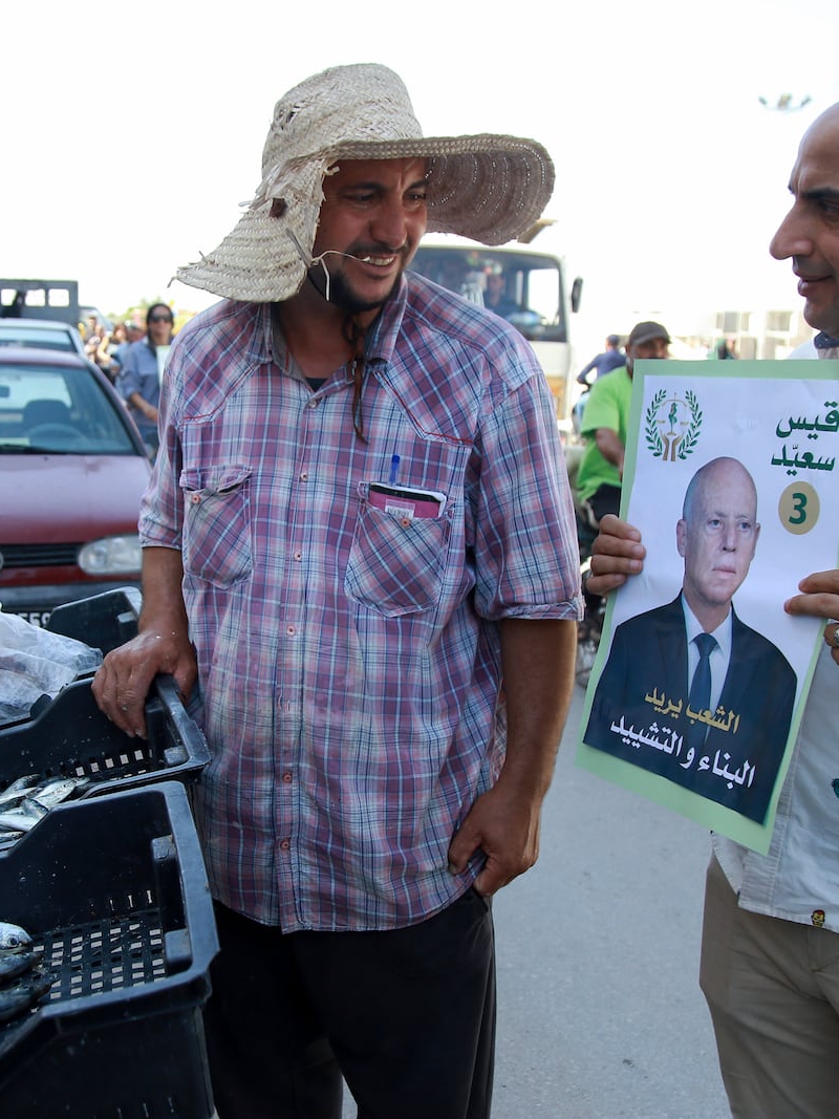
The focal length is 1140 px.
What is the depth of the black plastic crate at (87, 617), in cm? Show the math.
Edge pixels: (44, 627), (141, 597)
Physical size ≈ 26.1 cm
Size in pixels = √((141 − 44)² + (627 − 597)²) = 102 px
Distance = focal length × physical size ÷ size in pixels = 1140 × 26.1 ÷ 102 = 291.7 cm
